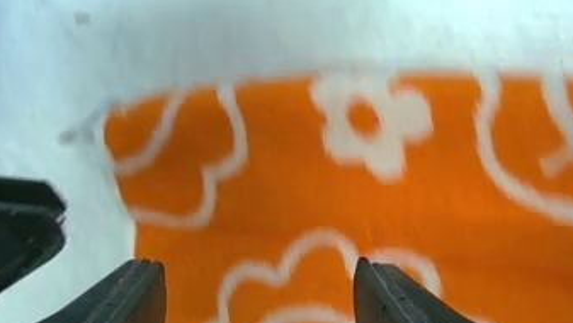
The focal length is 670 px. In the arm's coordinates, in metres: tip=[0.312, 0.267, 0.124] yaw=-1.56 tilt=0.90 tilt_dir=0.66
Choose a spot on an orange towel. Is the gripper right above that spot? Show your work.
Orange towel: at (541, 201)
Spot straight below the gripper: (439, 189)
Error right in the picture ~ 0.035 m
Error up in the picture ~ 0.001 m
Picture right, in the arm's axes = (cos(yaw), sin(yaw)) = (cos(-1.56), sin(-1.56)) = (0.011, -1.000)
Picture up, in the arm's axes = (-sin(yaw), cos(yaw)) = (1.000, 0.011)
Move = error right * picture right + error up * picture up = 0.035 * (0.011, -1.000) + 0.001 * (1.000, 0.011) = (0.001, -0.035) m
Target = tip + move = (0.312, 0.267) + (0.001, -0.035) = (0.313, 0.232) m
Distance to move = sqrt(0.001**2 + (-0.035)**2) = 0.035 m
Lined up (within 0.02 m)? 0.035 >= 0.02, so no
